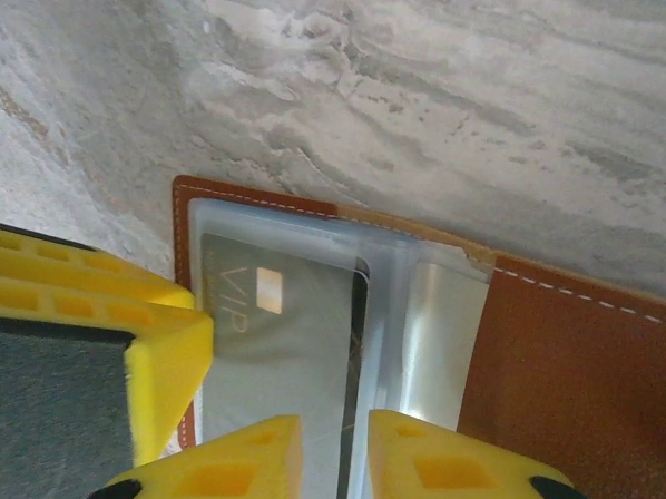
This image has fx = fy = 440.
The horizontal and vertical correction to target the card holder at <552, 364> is 4.2 centimetres right and 1.9 centimetres up.
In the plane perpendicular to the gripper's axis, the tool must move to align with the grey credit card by 1.2 centimetres left and 1.2 centimetres up.
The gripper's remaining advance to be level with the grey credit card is 3.0 centimetres.
